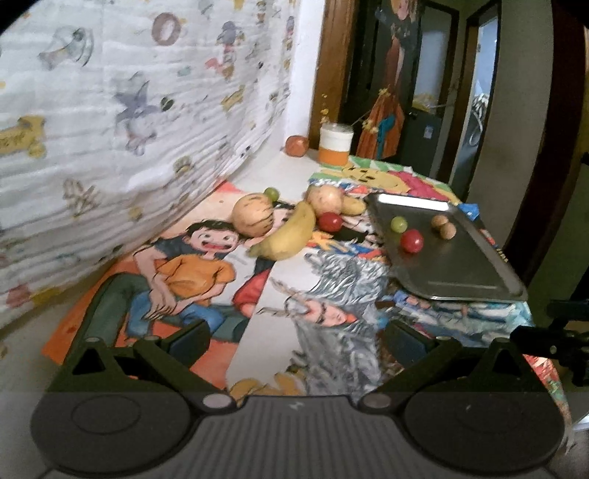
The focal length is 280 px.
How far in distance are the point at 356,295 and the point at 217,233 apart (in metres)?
0.185

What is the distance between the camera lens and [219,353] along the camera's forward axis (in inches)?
7.32

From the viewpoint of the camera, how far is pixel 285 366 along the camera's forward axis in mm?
181

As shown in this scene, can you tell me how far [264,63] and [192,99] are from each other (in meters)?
0.266

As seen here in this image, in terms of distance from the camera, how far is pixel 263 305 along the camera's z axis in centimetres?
23.6

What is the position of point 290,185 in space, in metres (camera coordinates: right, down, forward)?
(-0.013, -0.133, 0.512)

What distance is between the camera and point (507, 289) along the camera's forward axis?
0.295 metres

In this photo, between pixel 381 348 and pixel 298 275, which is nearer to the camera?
pixel 381 348

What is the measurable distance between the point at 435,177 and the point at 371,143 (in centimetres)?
162.5

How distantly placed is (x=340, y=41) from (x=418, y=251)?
0.625 m

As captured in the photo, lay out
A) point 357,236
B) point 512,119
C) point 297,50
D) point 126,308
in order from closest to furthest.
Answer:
point 126,308
point 357,236
point 297,50
point 512,119

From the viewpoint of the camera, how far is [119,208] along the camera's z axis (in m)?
0.195

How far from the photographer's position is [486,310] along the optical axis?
26.7 cm

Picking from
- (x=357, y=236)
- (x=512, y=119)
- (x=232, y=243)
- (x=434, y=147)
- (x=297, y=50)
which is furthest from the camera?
(x=434, y=147)

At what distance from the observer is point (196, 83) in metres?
0.238

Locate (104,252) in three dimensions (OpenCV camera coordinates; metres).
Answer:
(-0.169, -0.002, 0.196)

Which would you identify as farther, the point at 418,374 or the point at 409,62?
the point at 409,62

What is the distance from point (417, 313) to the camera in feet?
0.811

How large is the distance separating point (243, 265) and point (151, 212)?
0.364 ft

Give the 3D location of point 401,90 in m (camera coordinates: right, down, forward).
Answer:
(0.558, -0.876, 1.184)

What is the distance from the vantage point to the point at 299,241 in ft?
0.999

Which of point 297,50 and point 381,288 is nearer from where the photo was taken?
point 381,288

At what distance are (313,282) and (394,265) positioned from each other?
4.16 inches
